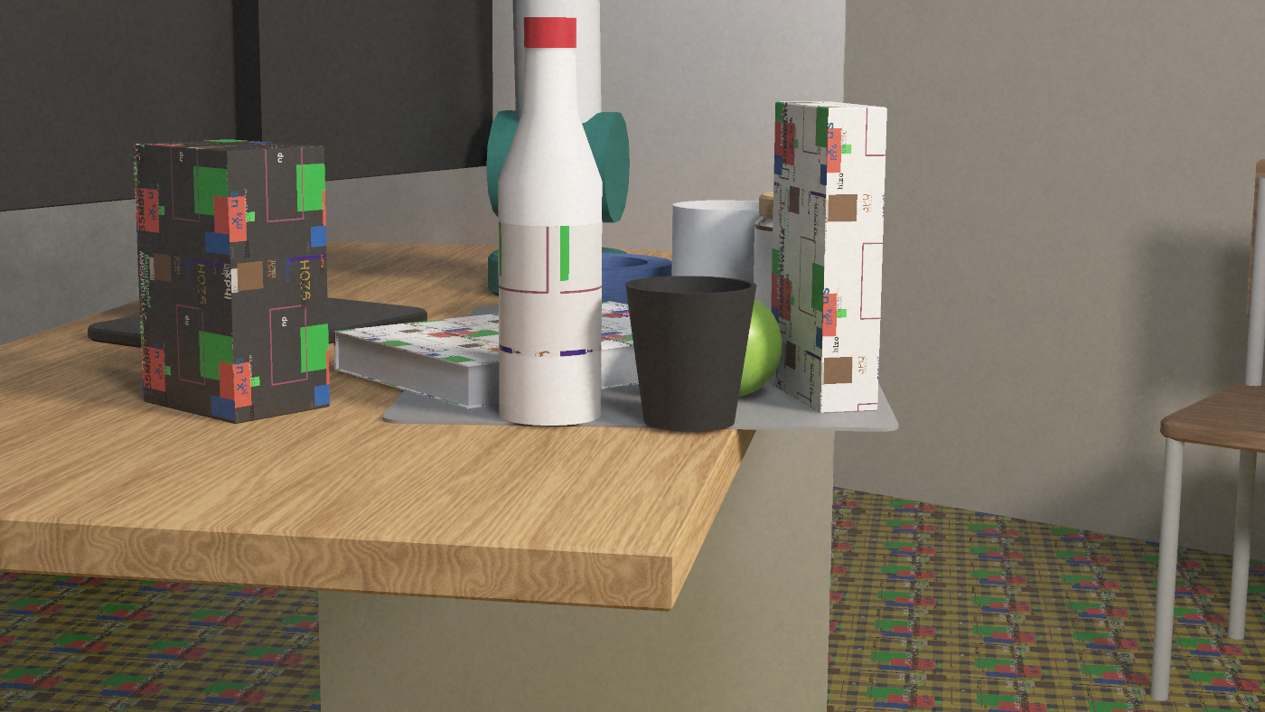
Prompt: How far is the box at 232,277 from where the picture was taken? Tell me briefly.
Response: From the lens, the box at 232,277 is about 103.6cm away.

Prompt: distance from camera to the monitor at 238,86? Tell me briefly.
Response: In this image, the depth of the monitor at 238,86 is roughly 132.4cm.

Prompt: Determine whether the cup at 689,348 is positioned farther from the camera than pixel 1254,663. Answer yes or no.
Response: No.

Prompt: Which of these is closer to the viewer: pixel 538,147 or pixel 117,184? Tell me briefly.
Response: Out of pixel 538,147 and pixel 117,184, closest to the camera is pixel 538,147.

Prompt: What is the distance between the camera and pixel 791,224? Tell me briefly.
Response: The depth of pixel 791,224 is 112.1cm.

